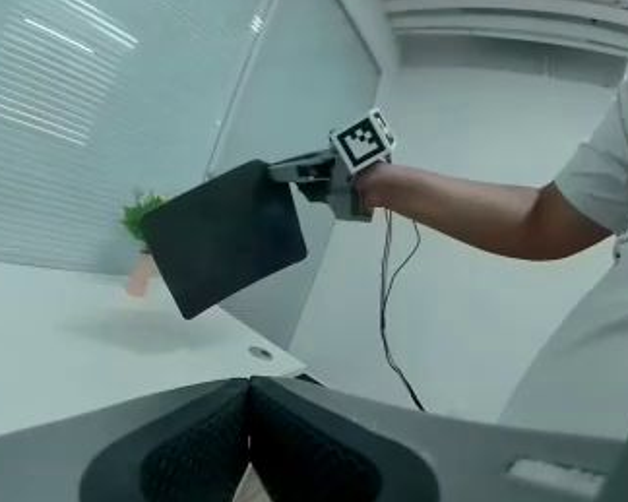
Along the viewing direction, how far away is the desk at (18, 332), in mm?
Roughly 362 millimetres.

